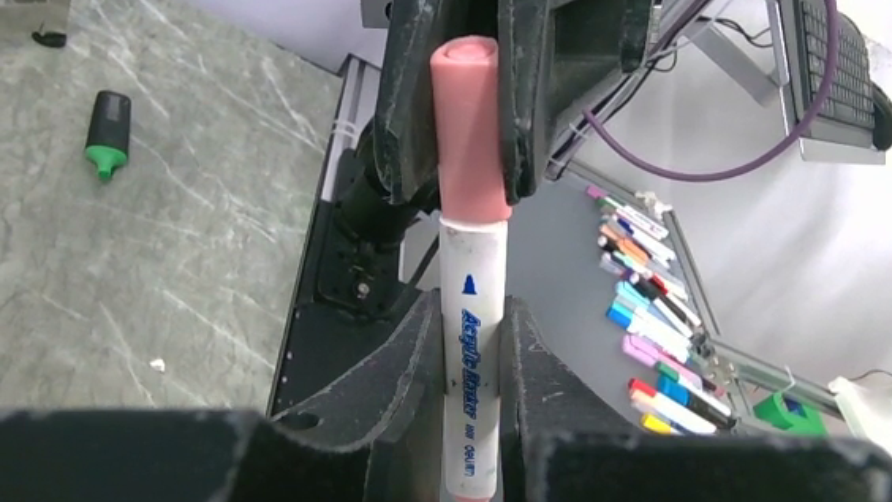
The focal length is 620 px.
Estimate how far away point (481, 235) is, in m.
0.11
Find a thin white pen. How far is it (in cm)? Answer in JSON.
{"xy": [470, 312], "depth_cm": 12.3}
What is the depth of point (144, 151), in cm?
49.3
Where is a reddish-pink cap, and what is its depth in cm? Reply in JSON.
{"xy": [470, 129], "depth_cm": 9.7}
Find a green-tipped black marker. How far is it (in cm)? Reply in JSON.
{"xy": [106, 133], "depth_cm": 46.3}
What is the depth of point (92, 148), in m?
0.45
